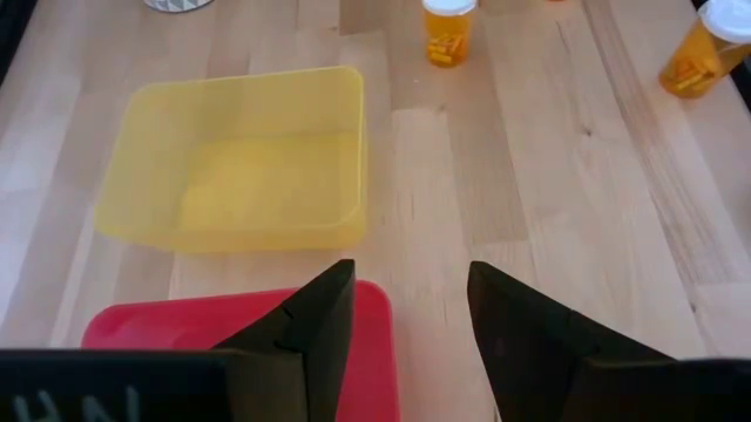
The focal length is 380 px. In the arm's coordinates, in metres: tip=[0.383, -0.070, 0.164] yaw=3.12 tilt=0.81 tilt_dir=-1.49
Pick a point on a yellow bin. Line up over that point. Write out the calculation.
Yellow bin: pixel (241, 176)
Where the gripper would land: (422, 350)
Gap right in the image ≈ -0.150 m
Gap up in the image ≈ 0.145 m
Image right, in the arm's axes = (cos(yaw), sin(yaw)) = (cos(3.12), sin(3.12)) = (-1.000, 0.022)
Image up, in the arm's axes = (-sin(yaw), cos(yaw)) = (-0.022, -1.000)
Move = gap right × image right + gap up × image up = -0.150 × (-1.000, 0.022) + 0.145 × (-0.022, -1.000) = (0.147, -0.148) m
New position = tip + move = (0.383, -0.070) + (0.147, -0.148) = (0.530, -0.218) m
Distance to move = √(0.147² + (-0.148)²) = 0.209 m
Already lined up (within 0.02 m)? 0.209 ≥ 0.02, so no
